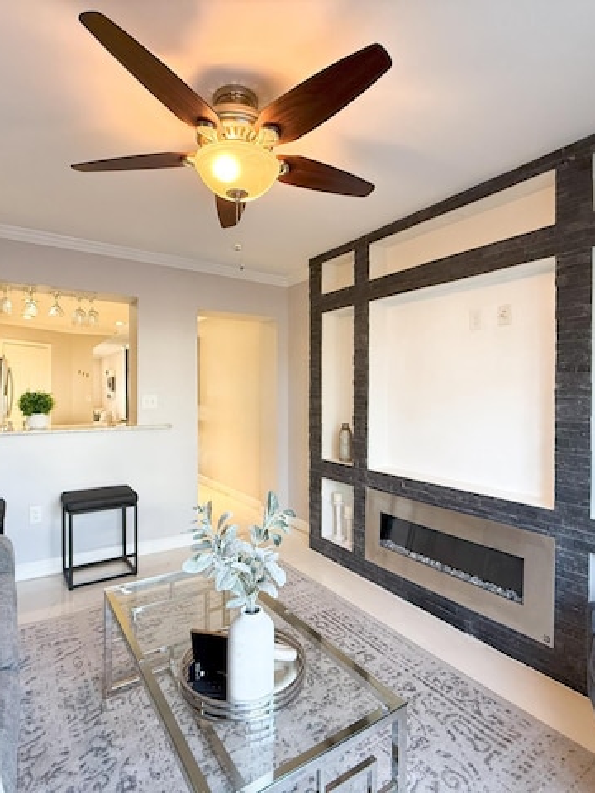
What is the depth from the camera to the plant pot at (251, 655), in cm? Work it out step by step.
Edge pixels: (256, 606), (256, 703)
Actual span across the view ≈ 29.2 cm
Apparent span = 703 − 606 = 97 px
Focal length ≈ 440 px
Depth = focal length × actual span / apparent span = 440 × 29.2 / 97 = 132.5 cm
